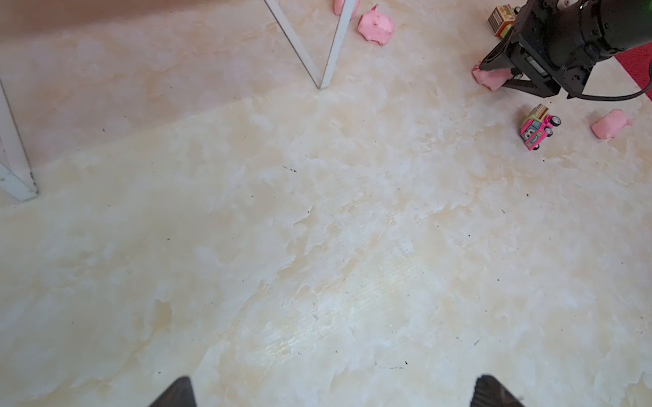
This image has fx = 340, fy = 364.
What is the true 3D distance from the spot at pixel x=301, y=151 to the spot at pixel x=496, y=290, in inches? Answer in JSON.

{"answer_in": 9.3}

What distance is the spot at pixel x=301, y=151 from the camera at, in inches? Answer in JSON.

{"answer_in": 13.9}

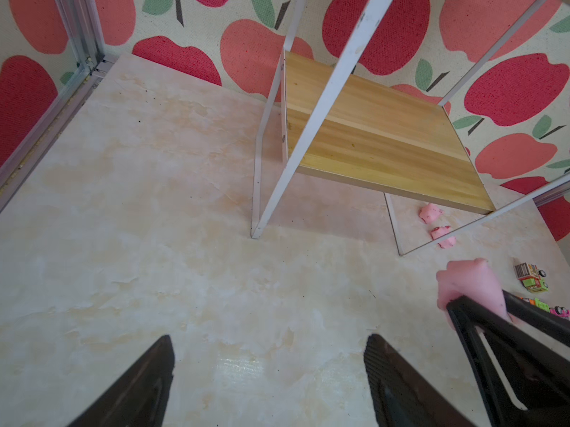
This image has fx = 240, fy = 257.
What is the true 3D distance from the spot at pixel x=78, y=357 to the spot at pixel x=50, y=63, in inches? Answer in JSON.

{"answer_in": 17.3}

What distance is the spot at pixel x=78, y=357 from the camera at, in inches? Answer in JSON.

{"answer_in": 9.3}

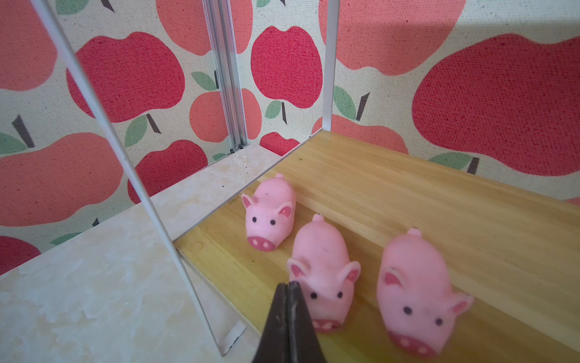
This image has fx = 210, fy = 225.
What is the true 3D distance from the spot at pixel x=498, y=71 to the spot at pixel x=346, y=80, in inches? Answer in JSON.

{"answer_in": 7.3}

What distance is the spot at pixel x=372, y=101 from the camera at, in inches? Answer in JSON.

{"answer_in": 13.2}

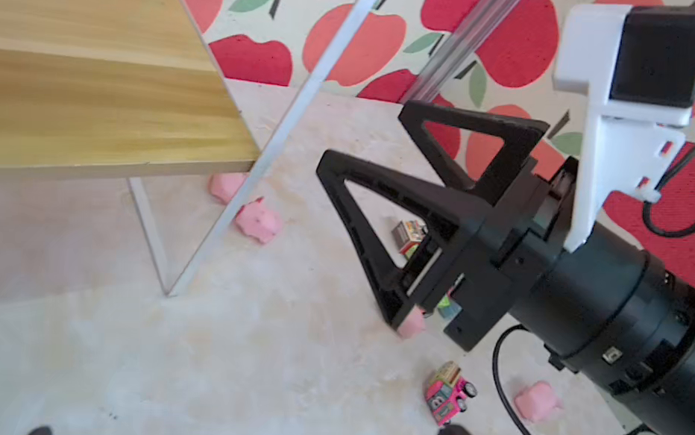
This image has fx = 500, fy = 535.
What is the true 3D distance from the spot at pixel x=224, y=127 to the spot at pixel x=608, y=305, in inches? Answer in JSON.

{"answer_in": 8.5}

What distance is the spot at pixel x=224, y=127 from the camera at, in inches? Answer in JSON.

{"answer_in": 12.2}

